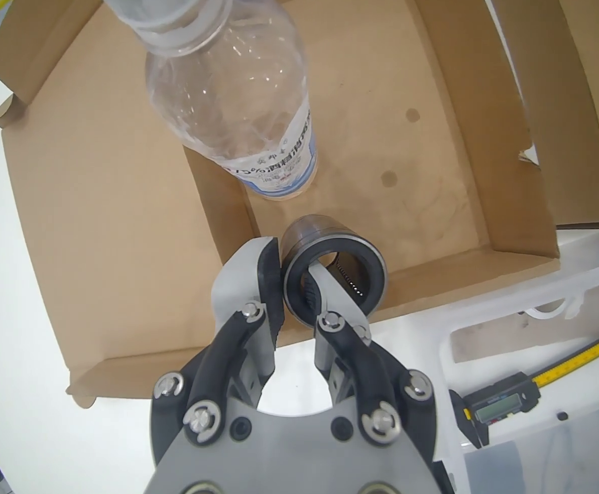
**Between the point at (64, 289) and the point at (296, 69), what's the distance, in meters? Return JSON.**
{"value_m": 0.326}

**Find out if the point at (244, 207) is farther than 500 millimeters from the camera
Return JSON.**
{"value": false}

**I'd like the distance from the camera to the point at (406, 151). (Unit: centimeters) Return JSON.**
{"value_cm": 21.6}

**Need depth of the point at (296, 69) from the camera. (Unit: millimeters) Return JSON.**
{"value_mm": 90}

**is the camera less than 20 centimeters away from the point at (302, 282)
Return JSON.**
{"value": true}

